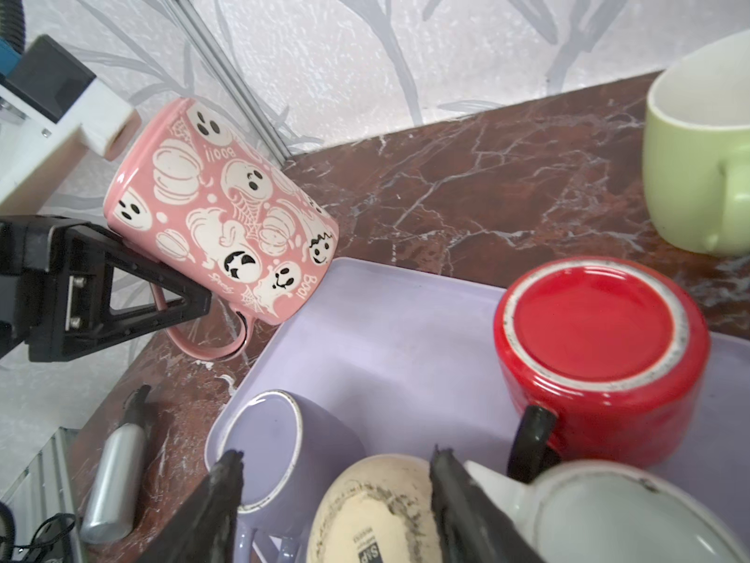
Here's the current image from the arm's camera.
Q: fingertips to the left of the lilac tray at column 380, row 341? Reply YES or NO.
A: YES.
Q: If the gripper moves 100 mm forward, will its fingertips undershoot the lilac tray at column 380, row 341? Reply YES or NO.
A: YES.
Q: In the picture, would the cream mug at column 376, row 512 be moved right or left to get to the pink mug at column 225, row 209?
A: left
